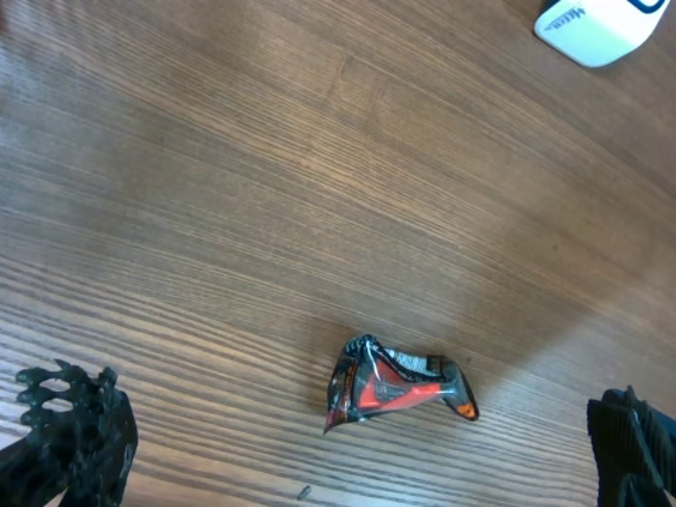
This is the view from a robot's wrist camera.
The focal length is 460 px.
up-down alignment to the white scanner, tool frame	Up 75 millimetres
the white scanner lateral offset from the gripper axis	Right 195 millimetres
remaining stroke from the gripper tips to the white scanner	363 millimetres
